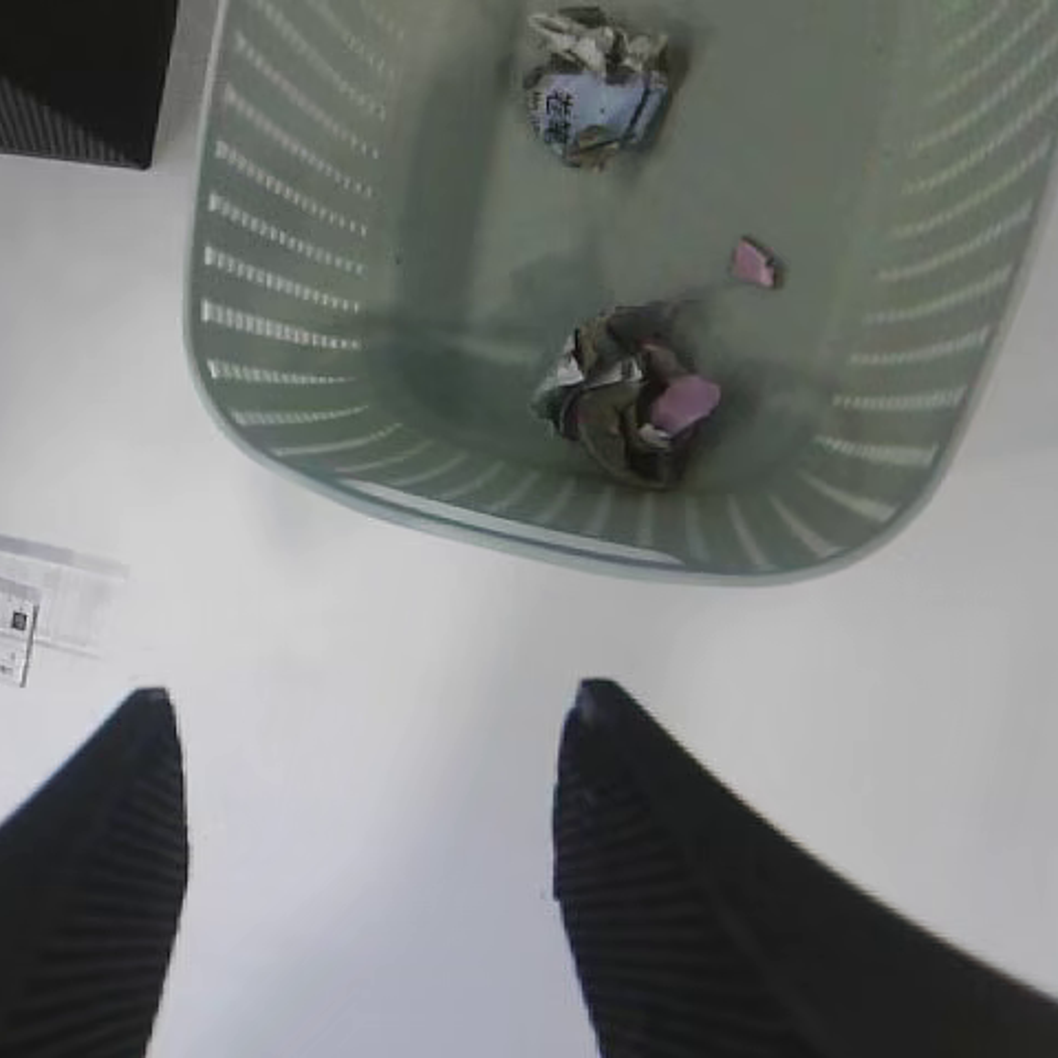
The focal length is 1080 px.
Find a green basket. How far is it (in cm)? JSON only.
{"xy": [400, 254], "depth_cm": 30.2}
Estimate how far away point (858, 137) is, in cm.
27.2
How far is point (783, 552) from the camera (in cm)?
21.0
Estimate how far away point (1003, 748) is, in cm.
26.3
